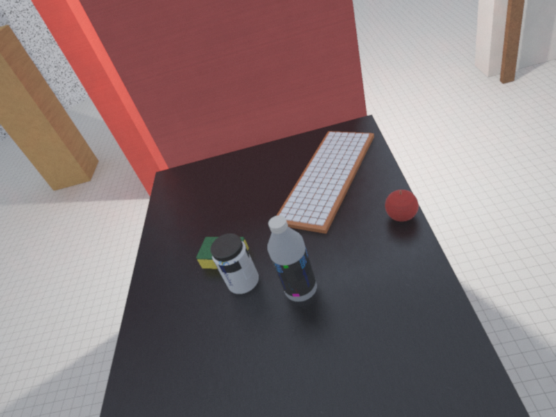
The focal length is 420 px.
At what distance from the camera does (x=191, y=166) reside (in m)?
1.240

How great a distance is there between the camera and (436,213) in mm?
1689

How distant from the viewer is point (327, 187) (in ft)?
3.247

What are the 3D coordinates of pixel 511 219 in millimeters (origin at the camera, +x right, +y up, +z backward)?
(876, -40, -1577)

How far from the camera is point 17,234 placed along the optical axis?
235.1cm

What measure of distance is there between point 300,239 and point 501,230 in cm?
114.1

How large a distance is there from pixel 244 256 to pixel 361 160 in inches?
17.00

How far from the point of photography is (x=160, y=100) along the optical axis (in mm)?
1262

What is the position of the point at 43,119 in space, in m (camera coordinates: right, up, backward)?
(-1.278, 0.483, -2.287)

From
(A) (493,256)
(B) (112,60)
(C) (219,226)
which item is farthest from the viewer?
(A) (493,256)

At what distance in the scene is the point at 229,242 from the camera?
792 millimetres

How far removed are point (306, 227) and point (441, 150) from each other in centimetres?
129.8

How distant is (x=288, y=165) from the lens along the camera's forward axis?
112.3 cm

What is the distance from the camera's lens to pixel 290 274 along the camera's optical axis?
0.741m

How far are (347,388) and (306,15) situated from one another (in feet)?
3.082

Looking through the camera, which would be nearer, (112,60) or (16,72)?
(112,60)

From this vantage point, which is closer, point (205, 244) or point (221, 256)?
point (221, 256)
